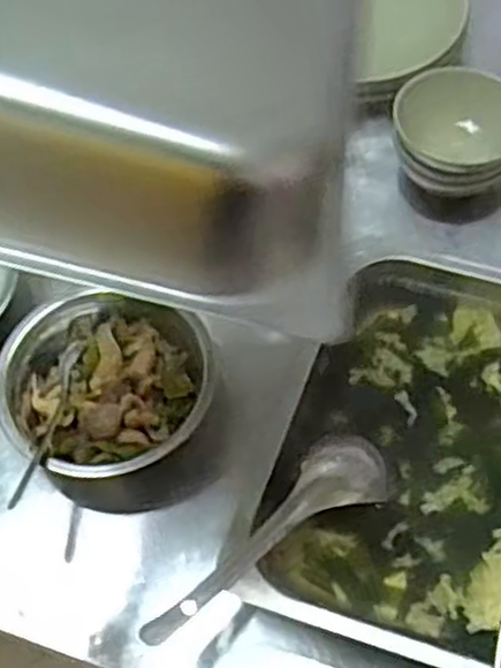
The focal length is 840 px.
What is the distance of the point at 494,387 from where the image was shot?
661 millimetres

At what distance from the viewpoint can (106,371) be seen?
682 mm

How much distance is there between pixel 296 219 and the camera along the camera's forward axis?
37.0cm

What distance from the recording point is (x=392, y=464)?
65.5 centimetres

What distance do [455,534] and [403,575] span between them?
1.93 inches

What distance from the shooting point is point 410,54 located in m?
0.844

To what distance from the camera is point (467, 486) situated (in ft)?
2.057

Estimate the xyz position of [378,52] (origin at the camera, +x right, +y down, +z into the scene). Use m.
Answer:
(0.122, -0.263, 0.837)

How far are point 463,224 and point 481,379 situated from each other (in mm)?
181

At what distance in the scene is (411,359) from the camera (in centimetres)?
69.2

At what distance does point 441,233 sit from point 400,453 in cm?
23.6

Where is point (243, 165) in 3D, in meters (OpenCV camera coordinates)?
(-0.002, -0.065, 0.343)

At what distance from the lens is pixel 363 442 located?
2.121ft

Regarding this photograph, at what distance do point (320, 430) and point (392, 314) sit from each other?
128 millimetres

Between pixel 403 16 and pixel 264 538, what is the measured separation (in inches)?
20.47

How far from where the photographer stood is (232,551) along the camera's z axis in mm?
572

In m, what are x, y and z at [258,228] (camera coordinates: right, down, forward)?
(0.004, -0.042, 0.355)
